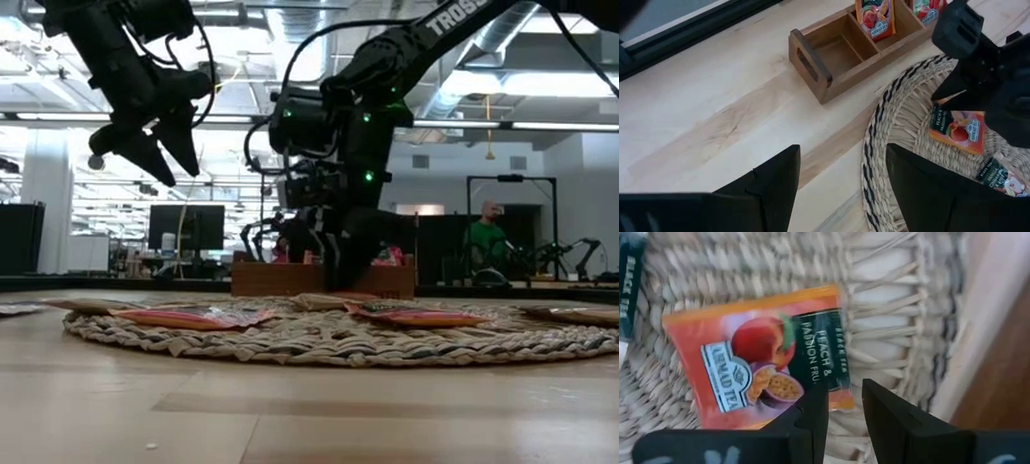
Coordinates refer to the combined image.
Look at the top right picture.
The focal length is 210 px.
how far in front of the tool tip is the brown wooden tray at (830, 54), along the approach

19.4 centimetres.

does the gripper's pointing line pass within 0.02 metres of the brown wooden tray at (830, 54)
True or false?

False.

